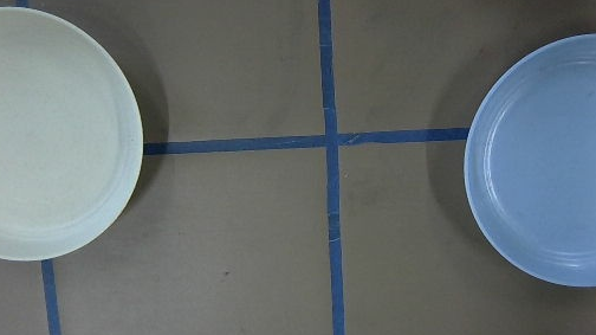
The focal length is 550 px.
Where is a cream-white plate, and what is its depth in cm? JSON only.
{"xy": [26, 131], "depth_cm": 45.2}
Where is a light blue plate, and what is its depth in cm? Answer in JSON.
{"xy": [578, 161], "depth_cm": 45.2}
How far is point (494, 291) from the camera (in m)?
0.470
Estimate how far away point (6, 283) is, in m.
0.474
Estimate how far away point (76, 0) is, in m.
0.444
